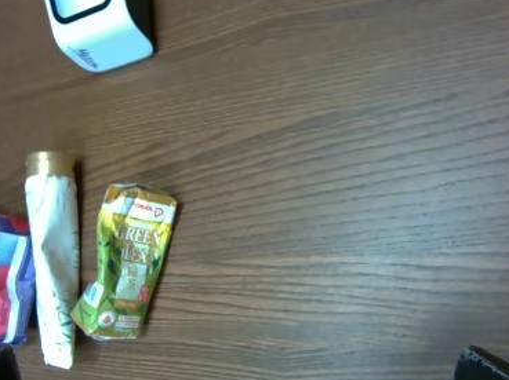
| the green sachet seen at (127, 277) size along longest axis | 13.6 centimeters |
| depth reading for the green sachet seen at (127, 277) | 39.0 centimeters |
